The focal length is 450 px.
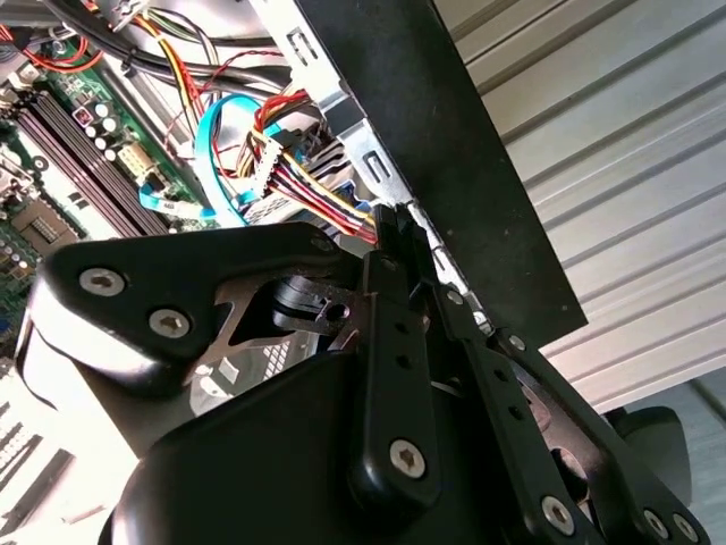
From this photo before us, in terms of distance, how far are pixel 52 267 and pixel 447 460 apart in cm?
7.3

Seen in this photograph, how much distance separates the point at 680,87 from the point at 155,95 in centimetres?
35.9

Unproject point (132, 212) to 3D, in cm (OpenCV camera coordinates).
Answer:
(-16.9, -4.3, 32.9)

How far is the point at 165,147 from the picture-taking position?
12.56 inches

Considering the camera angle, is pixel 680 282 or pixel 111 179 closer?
pixel 111 179

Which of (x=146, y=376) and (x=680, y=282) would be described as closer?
(x=146, y=376)

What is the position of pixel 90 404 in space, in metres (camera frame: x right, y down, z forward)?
(-0.044, 0.022, 0.072)

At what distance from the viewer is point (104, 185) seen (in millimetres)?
321

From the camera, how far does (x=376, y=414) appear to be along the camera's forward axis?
6.9 cm

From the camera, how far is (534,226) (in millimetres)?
167

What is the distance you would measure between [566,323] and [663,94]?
22.2cm

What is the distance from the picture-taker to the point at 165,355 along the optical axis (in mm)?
70

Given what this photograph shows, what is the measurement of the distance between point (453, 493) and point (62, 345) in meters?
0.067

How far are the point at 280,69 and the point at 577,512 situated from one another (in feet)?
0.789

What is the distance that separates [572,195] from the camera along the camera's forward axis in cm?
34.0

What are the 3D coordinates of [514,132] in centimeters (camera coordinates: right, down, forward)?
(10.9, -9.9, 31.9)

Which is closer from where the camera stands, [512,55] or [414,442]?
[414,442]

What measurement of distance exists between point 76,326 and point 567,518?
81 millimetres

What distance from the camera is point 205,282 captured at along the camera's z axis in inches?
3.42

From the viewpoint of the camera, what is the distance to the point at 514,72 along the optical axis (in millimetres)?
300

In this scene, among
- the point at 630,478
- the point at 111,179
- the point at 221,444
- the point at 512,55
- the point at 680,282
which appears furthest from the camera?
the point at 680,282

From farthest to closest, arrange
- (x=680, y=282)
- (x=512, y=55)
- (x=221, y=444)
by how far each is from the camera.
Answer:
1. (x=680, y=282)
2. (x=512, y=55)
3. (x=221, y=444)

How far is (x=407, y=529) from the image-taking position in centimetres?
6.2
